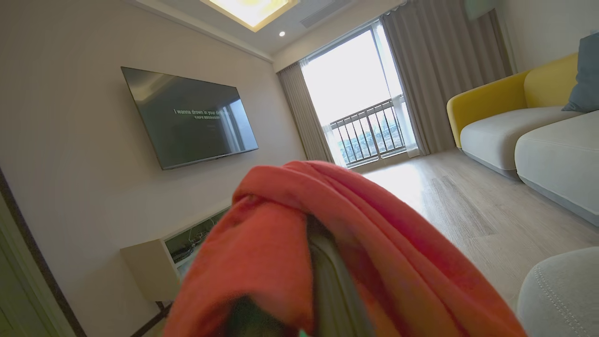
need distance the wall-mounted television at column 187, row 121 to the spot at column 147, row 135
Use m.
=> 0.32
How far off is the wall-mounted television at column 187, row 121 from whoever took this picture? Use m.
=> 1.81
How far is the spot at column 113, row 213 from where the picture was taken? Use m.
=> 1.31
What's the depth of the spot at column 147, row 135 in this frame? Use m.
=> 1.58
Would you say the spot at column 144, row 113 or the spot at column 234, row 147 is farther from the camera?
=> spot at column 234, row 147
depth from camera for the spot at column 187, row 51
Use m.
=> 2.14
